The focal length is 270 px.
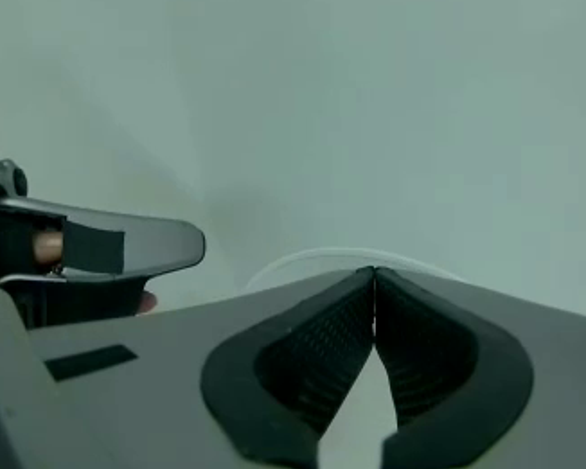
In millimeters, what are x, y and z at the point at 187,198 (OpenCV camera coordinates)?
(-273, -82, 728)

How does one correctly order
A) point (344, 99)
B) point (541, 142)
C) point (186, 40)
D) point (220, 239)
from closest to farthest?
1. point (541, 142)
2. point (344, 99)
3. point (186, 40)
4. point (220, 239)

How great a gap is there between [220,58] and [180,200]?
36.0cm

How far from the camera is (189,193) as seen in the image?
731 mm

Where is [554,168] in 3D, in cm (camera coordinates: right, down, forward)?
(40.9, -7.5, 29.7)

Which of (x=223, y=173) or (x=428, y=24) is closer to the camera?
(x=428, y=24)

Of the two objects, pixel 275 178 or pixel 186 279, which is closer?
pixel 275 178

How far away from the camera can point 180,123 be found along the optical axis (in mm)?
682

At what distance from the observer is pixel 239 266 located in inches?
32.71

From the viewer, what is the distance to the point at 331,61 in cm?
41.6

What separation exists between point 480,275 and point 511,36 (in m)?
0.443

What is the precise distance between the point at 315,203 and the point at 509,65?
0.455 m

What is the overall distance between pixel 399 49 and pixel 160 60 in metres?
0.590

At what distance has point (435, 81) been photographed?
13.30 inches

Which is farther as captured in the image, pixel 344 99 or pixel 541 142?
pixel 344 99

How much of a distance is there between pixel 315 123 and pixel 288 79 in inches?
4.08

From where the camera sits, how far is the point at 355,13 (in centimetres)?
34.9

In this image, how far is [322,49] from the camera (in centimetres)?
41.3

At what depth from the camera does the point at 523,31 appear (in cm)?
22.2

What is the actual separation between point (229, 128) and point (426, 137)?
449 millimetres

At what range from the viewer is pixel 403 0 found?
0.297 metres

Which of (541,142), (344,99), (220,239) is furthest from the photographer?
(220,239)

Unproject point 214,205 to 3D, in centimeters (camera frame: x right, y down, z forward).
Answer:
(-21.2, -7.1, 76.9)
